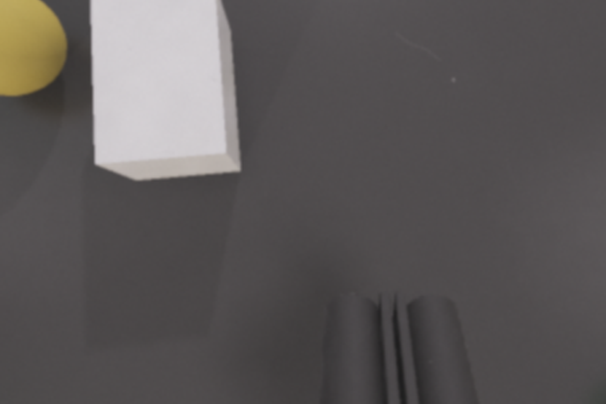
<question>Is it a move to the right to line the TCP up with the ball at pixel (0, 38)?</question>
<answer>No</answer>
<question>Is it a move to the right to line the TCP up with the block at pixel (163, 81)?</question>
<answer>No</answer>
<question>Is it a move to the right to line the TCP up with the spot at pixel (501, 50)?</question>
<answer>Yes</answer>
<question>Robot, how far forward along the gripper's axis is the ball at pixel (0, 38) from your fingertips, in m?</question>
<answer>0.091 m</answer>
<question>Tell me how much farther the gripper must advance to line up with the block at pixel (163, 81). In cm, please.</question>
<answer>8.3 cm</answer>
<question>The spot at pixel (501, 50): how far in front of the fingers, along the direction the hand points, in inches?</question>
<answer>5.7 in</answer>
